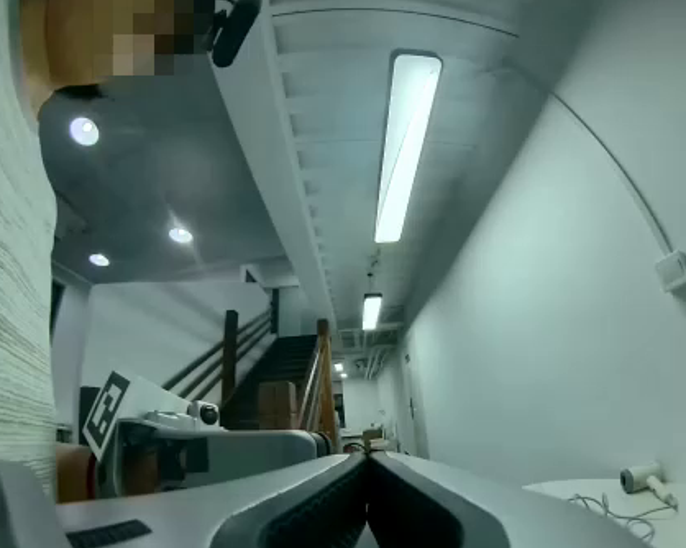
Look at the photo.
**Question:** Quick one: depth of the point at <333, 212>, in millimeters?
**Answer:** 1966 mm.

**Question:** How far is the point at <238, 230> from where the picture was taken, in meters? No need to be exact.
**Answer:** 2.53 m.

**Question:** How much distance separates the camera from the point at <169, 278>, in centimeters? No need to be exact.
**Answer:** 241 cm.

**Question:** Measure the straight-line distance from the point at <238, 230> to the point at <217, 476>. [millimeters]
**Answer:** 2695 mm.

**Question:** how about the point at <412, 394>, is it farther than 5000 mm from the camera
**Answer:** No.

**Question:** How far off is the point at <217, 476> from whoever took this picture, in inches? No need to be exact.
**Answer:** 4 in.

